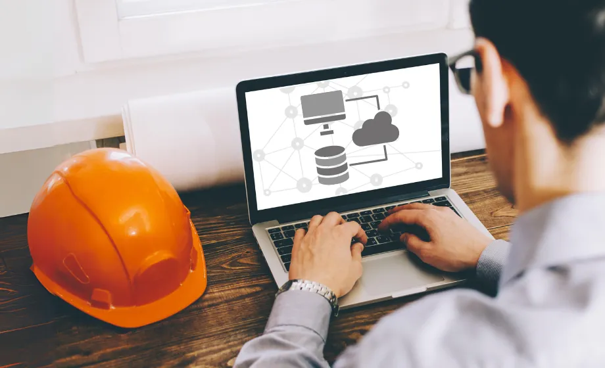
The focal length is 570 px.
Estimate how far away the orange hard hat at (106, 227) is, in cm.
84.8
